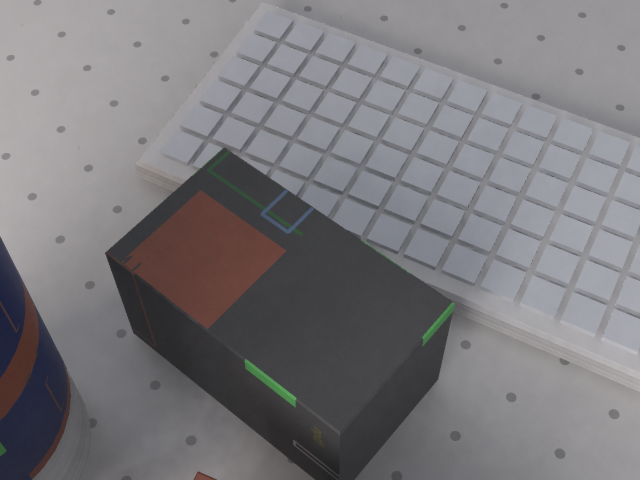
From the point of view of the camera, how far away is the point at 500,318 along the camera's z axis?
1.431 feet

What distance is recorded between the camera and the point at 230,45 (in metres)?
0.528

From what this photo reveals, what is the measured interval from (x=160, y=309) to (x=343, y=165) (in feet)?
0.434

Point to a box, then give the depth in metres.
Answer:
[282,315], 0.372 metres

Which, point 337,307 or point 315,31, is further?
point 315,31

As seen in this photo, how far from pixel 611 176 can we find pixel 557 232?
0.147ft

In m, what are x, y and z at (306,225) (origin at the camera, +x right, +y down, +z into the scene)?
(-0.005, -0.006, 0.395)

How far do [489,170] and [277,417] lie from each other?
17.4cm

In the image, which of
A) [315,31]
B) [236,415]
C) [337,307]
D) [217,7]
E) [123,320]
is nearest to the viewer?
[337,307]

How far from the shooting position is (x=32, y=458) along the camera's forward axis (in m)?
0.360

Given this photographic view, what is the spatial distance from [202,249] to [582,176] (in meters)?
0.197

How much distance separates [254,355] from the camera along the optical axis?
363mm

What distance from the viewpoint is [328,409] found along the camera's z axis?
35.1 cm

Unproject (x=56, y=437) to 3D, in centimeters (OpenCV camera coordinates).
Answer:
(-10.1, 7.5, 37.2)

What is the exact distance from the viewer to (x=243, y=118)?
1.630ft

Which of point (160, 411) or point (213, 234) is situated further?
point (160, 411)

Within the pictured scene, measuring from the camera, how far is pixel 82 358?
44.1 centimetres

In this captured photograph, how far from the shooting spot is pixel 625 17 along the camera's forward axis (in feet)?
1.829
